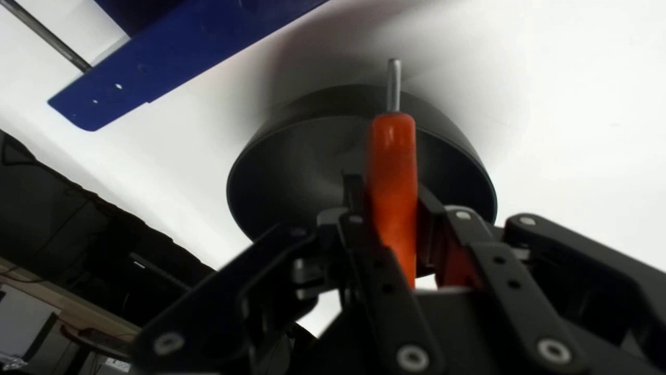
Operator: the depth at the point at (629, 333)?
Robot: ~0.092 m
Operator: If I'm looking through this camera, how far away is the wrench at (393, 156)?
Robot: ~0.147 m
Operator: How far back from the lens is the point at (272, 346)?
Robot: ~0.092 m
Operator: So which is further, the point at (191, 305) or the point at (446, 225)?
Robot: the point at (446, 225)
